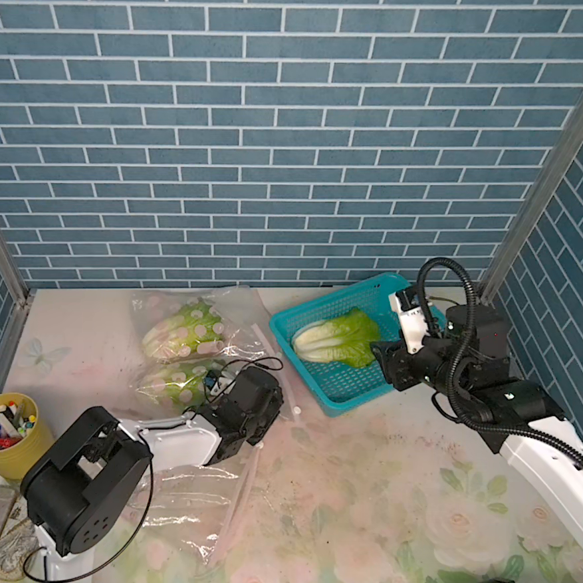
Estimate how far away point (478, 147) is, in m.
0.977
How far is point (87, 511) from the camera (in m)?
0.487
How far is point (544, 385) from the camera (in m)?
1.057
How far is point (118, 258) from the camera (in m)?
1.194
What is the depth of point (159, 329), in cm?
105.5
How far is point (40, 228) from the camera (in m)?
1.129
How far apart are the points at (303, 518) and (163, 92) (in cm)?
81.0
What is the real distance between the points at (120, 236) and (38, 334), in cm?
30.1
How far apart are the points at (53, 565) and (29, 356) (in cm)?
65.7
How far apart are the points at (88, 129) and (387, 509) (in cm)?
91.0
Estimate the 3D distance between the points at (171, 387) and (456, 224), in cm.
74.5
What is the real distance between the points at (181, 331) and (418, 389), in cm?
52.4
